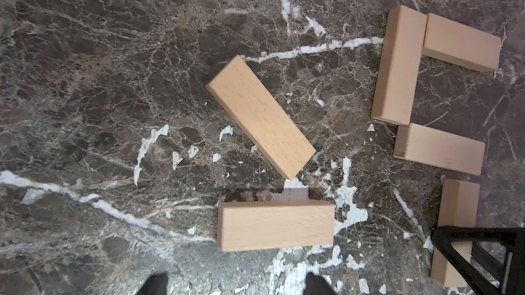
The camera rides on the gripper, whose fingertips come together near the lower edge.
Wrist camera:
Please report the distance between the fingertips and the plank seen at (238, 90). Report lengths in m. A rough figure will do. 0.13
